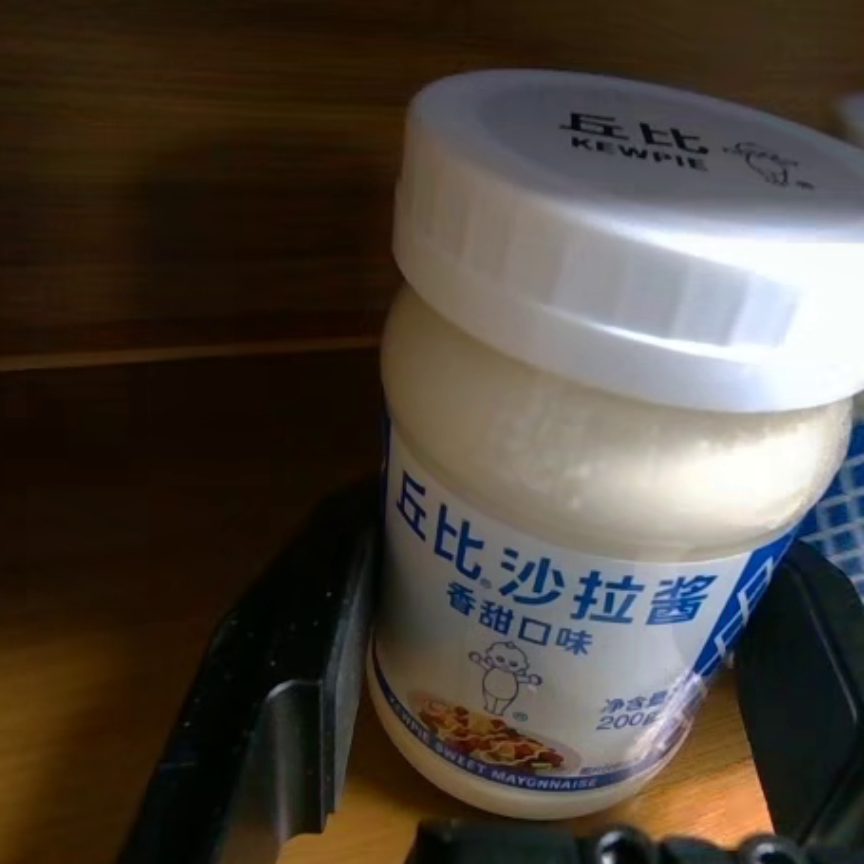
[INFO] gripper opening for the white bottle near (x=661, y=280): 4.3 cm
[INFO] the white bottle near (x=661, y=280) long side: 9.3 cm
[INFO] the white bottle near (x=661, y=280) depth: 5.6 cm
